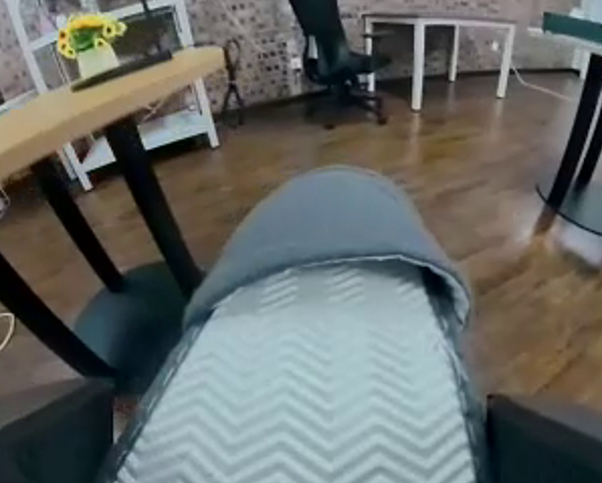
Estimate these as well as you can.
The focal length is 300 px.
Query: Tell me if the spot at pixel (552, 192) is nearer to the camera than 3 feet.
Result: no
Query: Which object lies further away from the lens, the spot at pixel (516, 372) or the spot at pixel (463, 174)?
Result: The spot at pixel (463, 174) lies farther out.
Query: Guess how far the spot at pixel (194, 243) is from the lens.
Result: Approximately 4.4 feet.
